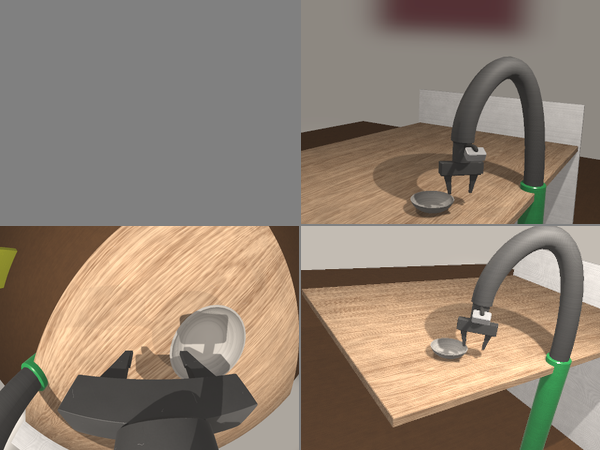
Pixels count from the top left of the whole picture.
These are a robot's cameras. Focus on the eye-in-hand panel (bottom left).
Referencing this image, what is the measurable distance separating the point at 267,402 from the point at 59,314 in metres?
0.753

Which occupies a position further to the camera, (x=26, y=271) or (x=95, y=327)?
(x=26, y=271)

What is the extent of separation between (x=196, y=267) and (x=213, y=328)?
0.098 meters

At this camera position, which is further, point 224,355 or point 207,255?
point 224,355

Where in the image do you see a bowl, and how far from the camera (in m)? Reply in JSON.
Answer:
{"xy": [210, 340], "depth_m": 0.188}

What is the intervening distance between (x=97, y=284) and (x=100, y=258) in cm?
4.0

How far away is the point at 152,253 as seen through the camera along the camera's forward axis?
0.142 meters

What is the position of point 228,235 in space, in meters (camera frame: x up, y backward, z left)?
(0.166, -0.124, -0.127)

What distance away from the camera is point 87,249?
0.829 metres

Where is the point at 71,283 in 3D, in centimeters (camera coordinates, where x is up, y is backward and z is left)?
(8.4, -15.2, 12.0)

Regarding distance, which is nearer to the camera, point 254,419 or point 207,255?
point 207,255

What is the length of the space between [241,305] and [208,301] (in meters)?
0.070

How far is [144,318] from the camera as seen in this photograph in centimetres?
17.8

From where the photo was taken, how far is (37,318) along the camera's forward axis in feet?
3.430

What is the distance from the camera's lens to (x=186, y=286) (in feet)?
0.525

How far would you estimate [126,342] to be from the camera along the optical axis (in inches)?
7.53

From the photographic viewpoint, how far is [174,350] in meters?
0.173

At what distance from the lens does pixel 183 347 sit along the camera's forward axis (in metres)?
0.189
